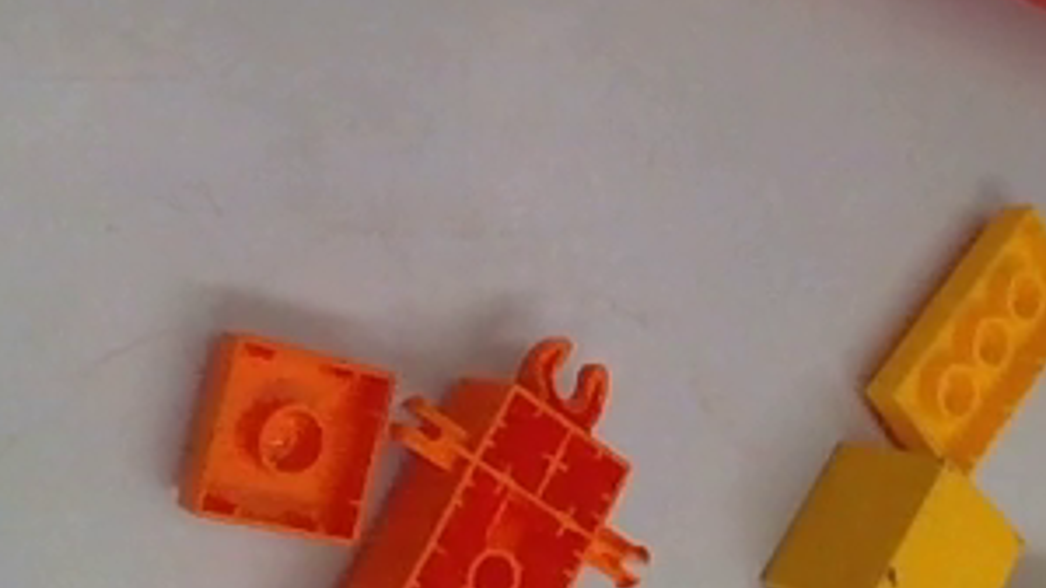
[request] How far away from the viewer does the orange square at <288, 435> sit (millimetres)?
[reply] 244
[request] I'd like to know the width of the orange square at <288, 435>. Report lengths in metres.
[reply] 0.033
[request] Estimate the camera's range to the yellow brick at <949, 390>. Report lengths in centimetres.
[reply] 32.1
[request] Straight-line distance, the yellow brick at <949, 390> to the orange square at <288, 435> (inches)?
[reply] 6.5
